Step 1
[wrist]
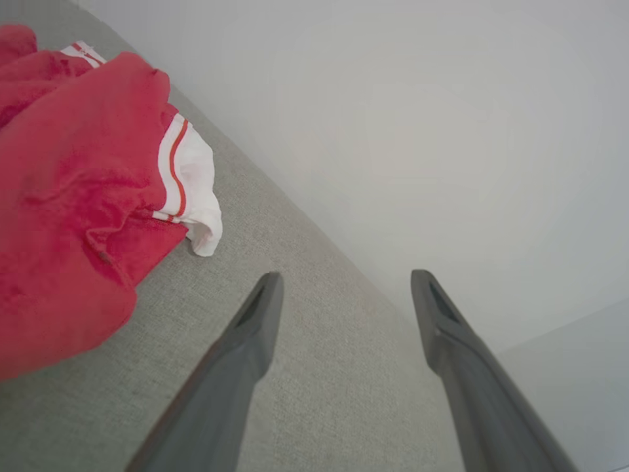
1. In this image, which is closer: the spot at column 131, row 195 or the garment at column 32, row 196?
The closer one is the garment at column 32, row 196.
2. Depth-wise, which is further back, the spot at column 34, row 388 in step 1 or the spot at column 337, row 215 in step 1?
the spot at column 337, row 215 in step 1
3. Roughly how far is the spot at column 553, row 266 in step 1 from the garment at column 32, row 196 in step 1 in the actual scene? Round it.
roughly 75 cm
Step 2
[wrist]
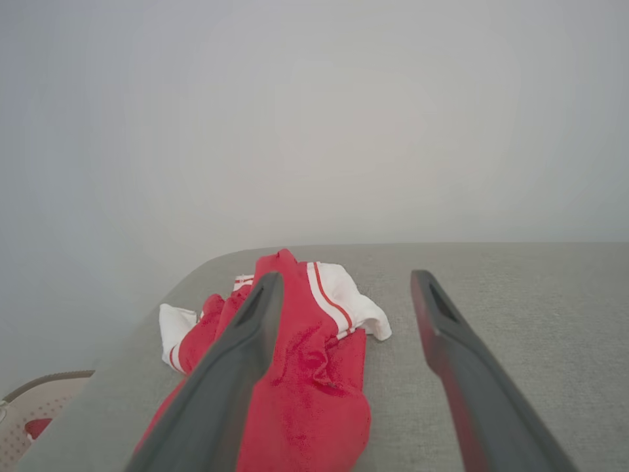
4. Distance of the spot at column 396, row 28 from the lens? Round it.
That's 43 cm.
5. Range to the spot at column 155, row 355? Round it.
The spot at column 155, row 355 sits about 36 cm away.
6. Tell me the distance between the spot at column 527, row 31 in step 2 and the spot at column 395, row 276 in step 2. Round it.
Straight line: 39 cm.
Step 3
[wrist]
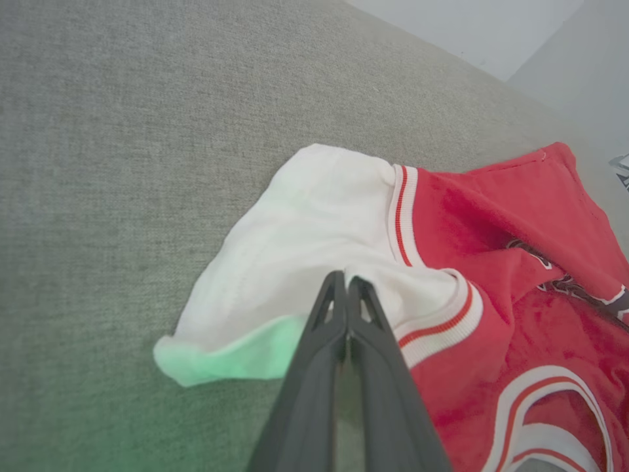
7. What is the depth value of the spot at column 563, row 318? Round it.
20 cm, roughly.
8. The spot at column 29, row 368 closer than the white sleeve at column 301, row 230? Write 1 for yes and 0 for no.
1
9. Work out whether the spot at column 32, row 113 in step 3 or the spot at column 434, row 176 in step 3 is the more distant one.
The spot at column 434, row 176 in step 3 is further away.
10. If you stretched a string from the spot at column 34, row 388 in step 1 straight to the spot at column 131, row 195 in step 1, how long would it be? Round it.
My estimate is 10 cm.
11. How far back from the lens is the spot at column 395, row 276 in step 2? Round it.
It's 38 cm away.
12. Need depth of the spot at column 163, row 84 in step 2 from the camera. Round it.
Close to 52 cm.
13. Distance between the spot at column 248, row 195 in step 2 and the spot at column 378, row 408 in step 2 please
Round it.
Around 44 cm, point to point.
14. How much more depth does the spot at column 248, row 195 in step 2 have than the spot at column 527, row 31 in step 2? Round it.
Roughly 19 cm farther from the camera.
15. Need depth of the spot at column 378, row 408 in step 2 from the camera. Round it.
I'd say 24 cm.
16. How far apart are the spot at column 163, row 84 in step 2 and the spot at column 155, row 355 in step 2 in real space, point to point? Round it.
About 40 cm, straight-line.
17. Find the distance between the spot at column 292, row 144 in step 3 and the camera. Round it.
Roughly 17 cm from the viewpoint.
